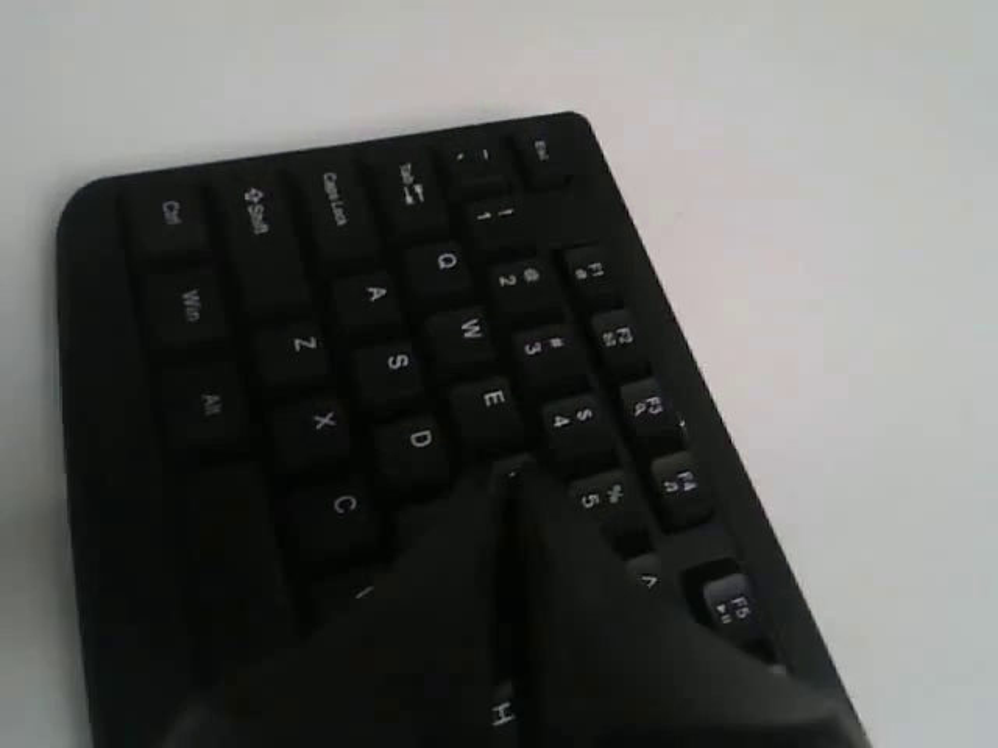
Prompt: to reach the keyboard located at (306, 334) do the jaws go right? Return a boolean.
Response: false

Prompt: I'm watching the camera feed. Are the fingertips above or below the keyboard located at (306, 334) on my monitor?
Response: Below.

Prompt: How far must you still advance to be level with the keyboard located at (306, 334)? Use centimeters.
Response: Roughly 6.3 cm.

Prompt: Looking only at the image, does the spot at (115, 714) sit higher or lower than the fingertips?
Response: Lower.

